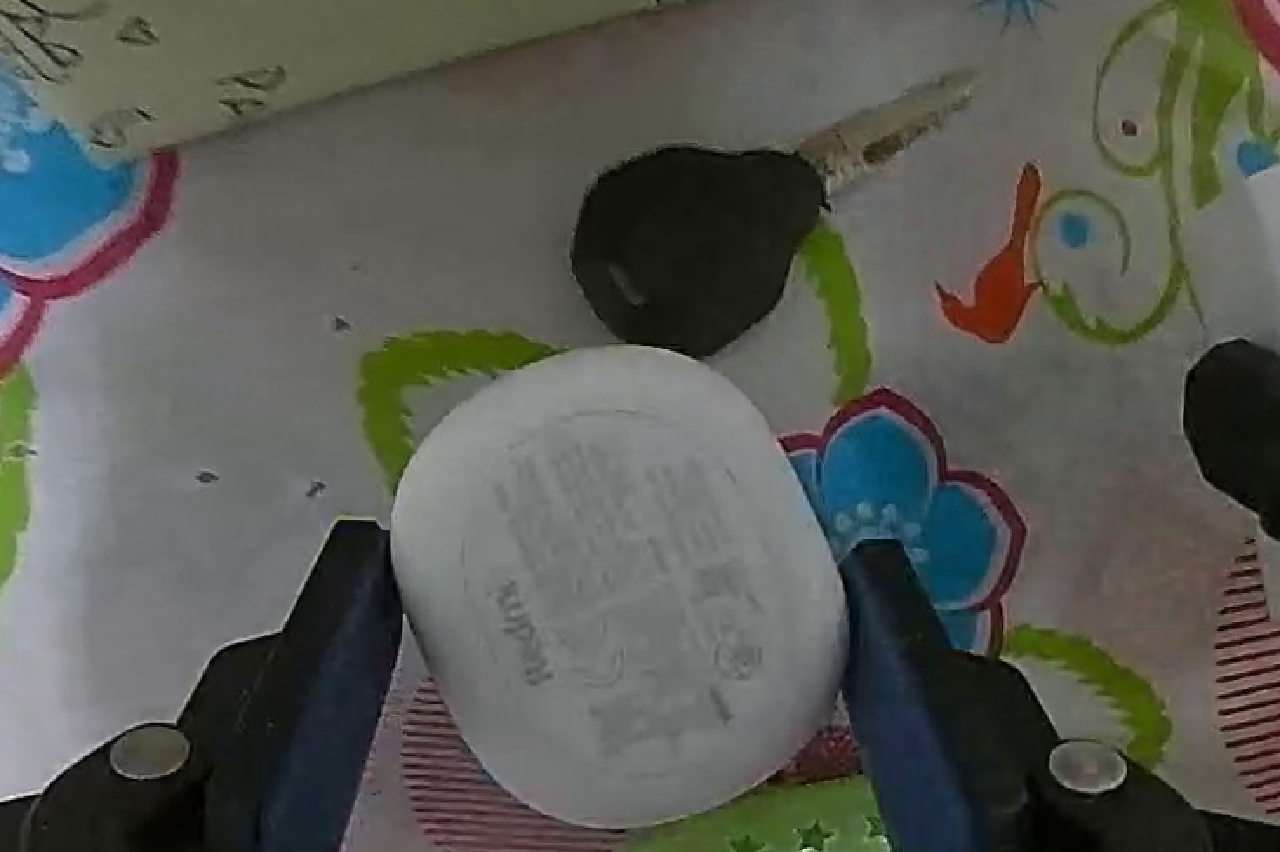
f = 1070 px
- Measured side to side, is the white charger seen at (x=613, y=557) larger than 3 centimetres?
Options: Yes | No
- Yes
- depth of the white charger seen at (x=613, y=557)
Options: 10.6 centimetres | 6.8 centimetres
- 10.6 centimetres
